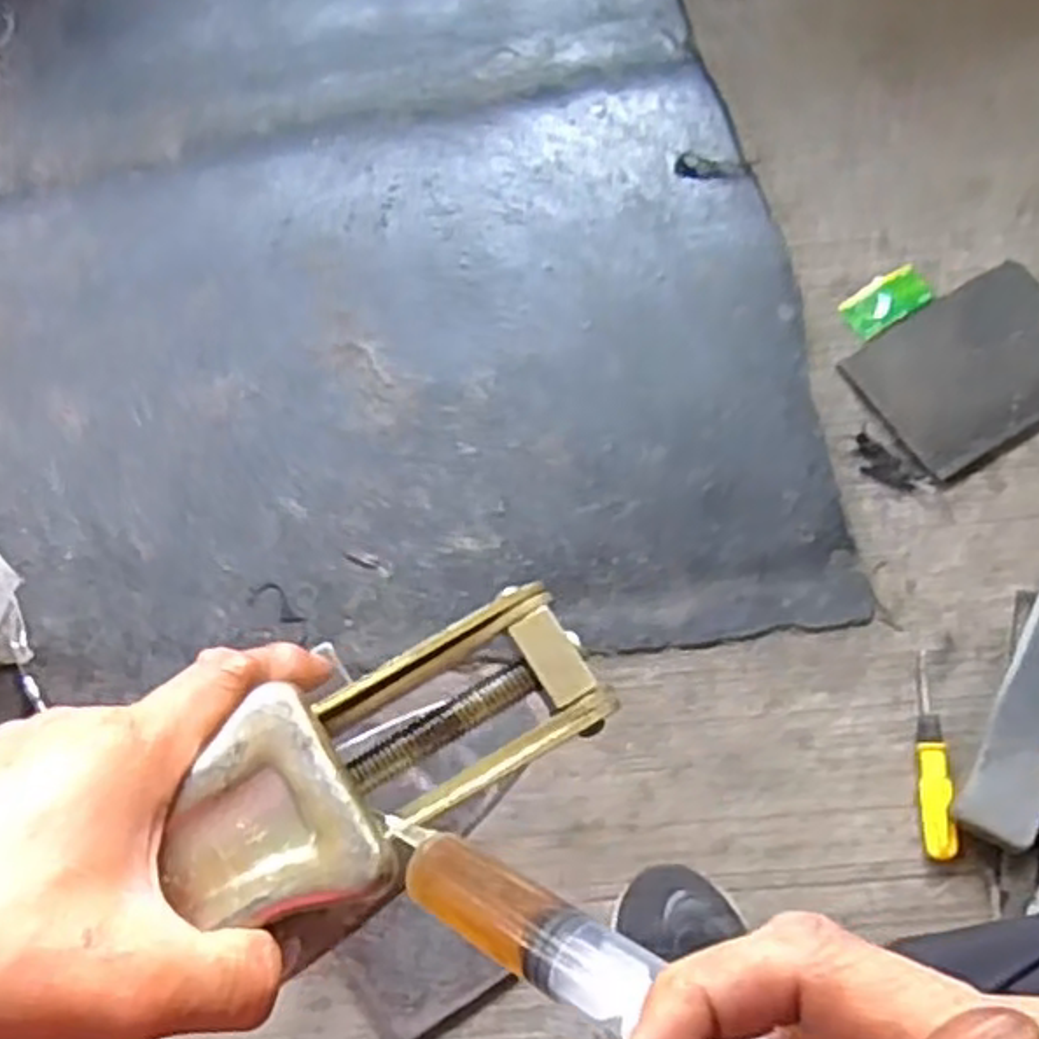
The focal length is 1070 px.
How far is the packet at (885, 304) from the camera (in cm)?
76.8
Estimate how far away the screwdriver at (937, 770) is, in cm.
68.9
